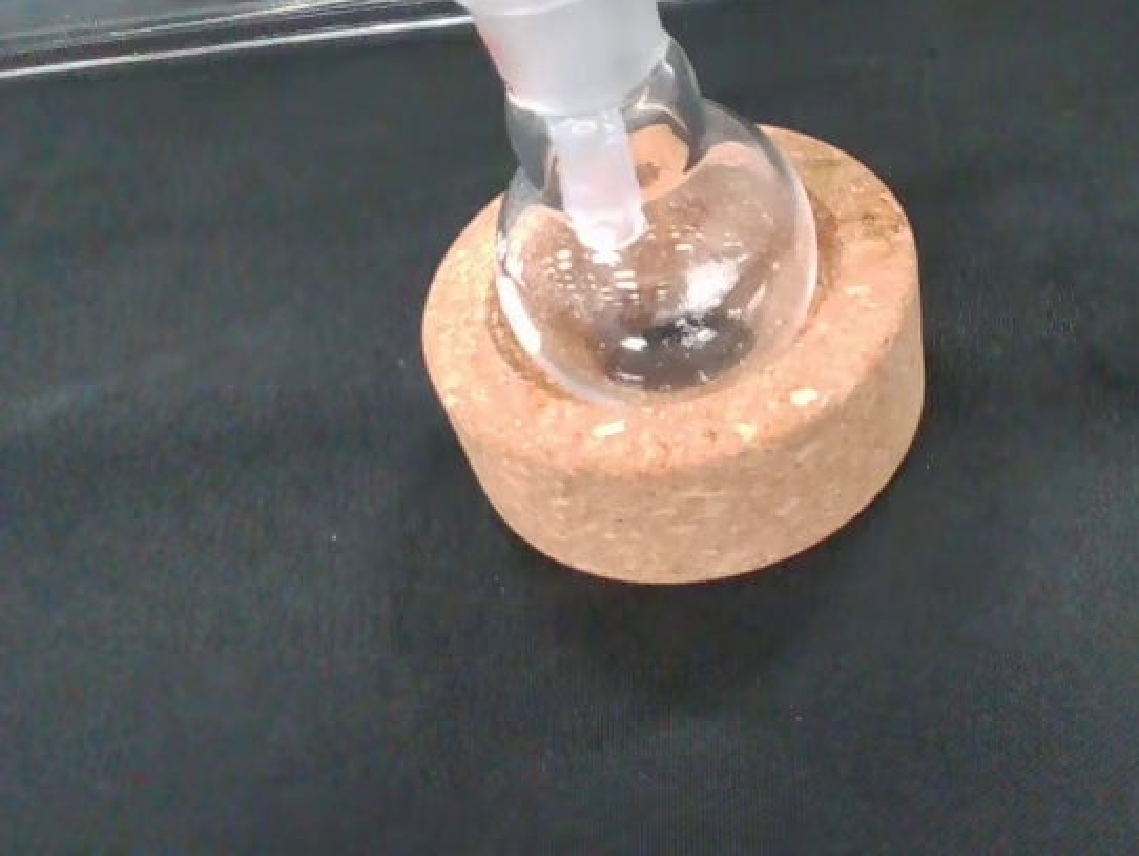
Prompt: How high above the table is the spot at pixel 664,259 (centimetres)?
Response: It's 4.6 cm up.

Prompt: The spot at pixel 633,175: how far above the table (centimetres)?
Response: It's 5.7 cm up.

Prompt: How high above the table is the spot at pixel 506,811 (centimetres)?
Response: Its height is 0.0 cm.

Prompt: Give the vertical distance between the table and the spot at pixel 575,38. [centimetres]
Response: Its height is 8.0 cm.

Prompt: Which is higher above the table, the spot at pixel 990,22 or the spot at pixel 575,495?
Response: It's the spot at pixel 575,495.

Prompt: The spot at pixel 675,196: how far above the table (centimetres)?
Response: It's 5.2 cm up.

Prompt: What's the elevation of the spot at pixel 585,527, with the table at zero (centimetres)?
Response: It's 1.6 cm up.

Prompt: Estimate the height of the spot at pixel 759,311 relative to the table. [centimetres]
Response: It's 3.5 cm up.

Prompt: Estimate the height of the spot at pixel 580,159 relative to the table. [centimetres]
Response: Its height is 6.2 cm.

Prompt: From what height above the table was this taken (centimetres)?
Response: It's 16.4 cm up.

